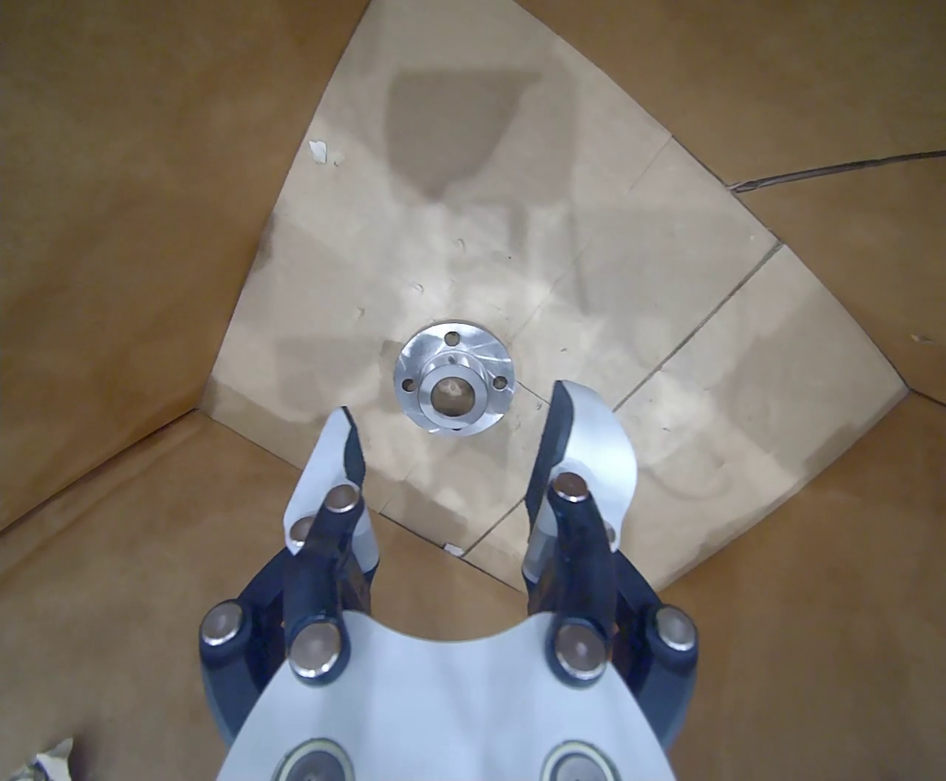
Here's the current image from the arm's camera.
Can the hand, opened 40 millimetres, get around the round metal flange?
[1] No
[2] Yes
1
